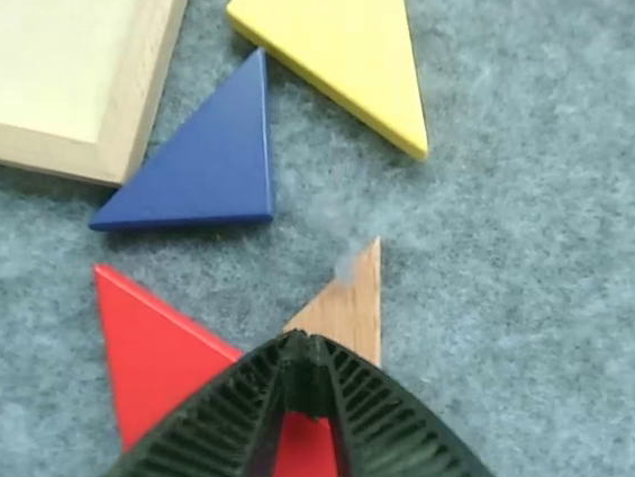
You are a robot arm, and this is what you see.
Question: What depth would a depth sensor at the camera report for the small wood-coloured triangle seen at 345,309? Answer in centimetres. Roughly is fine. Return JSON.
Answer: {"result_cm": 13}

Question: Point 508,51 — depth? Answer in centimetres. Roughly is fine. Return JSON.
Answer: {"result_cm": 14}

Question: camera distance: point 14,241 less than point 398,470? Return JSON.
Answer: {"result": false}

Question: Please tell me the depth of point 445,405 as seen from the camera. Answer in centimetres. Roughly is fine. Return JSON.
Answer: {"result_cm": 13}

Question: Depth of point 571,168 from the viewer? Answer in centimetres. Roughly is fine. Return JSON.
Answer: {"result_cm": 14}

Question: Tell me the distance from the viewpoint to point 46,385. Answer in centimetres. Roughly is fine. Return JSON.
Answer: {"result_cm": 13}

